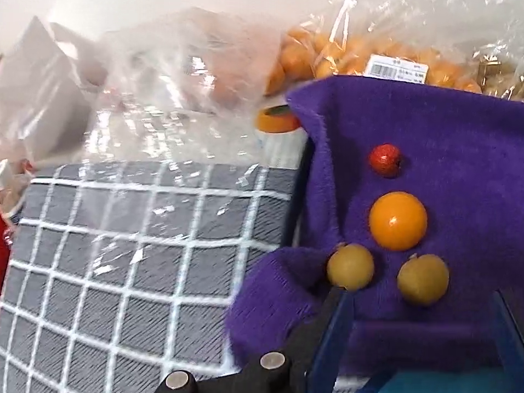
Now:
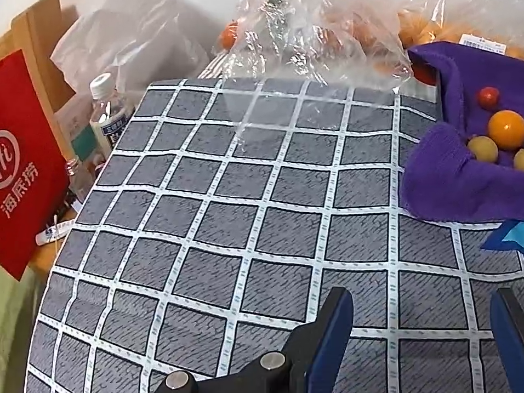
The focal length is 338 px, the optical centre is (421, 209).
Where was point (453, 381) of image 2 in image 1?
out of view
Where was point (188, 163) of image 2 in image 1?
[58, 287]
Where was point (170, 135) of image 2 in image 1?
[47, 244]
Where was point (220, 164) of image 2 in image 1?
[81, 289]
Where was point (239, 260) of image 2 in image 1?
out of view
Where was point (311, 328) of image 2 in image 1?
on the gripper
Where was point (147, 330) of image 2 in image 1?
out of view
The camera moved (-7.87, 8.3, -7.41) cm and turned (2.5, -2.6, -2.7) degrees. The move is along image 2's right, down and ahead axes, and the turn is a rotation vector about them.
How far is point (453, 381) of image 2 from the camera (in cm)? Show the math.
In image 1: out of view, so can't triangulate
Depth ≈ 15.3 cm
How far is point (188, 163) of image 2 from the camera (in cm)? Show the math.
In image 1: (58, 287)
Lens distortion: too large to triangulate
Depth ≈ 20.8 cm
